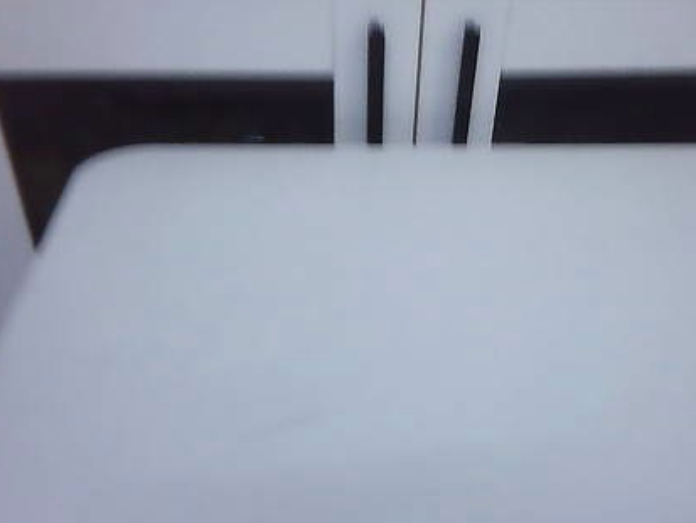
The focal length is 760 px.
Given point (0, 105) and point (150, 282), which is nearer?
point (150, 282)

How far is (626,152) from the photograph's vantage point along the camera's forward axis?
614 mm

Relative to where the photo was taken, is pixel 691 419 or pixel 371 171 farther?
pixel 371 171

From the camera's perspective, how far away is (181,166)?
58.7 cm

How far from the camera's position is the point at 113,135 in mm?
646

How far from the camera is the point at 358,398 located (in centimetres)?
39.3

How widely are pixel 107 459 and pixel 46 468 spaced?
0.026 meters

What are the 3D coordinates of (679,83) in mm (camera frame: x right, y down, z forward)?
(290, -156, 648)

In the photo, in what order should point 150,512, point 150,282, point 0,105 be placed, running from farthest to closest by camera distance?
point 0,105
point 150,282
point 150,512

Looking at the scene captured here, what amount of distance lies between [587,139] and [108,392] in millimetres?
470

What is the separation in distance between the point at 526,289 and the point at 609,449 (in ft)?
0.425

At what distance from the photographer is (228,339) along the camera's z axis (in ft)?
1.412

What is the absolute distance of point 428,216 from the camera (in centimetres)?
53.5

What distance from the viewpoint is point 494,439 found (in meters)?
0.370

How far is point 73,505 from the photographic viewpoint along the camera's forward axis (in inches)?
13.55

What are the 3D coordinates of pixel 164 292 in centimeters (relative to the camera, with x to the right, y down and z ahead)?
(-10.7, 1.8, 46.5)

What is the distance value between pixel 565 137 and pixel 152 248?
0.376 metres

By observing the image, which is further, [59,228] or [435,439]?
[59,228]

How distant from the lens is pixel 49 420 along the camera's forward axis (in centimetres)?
38.5

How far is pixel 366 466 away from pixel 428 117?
1.219 ft

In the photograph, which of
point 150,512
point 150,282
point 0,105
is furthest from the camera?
point 0,105

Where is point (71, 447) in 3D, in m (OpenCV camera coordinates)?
(-0.127, 0.086, 0.370)

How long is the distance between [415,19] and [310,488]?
1.288 ft
